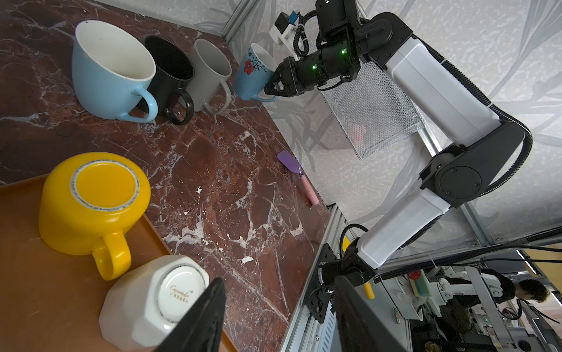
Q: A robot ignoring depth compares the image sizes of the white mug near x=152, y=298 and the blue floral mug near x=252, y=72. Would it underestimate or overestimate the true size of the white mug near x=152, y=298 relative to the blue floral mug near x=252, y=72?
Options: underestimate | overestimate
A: overestimate
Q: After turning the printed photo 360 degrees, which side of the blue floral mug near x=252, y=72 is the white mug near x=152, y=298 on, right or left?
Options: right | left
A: left
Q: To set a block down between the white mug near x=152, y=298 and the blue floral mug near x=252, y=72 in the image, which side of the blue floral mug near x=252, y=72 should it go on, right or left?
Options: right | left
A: left
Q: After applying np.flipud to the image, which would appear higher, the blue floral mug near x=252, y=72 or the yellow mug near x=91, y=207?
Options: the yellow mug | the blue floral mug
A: the yellow mug
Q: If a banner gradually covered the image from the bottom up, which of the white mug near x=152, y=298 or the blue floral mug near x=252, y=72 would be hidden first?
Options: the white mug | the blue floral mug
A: the white mug
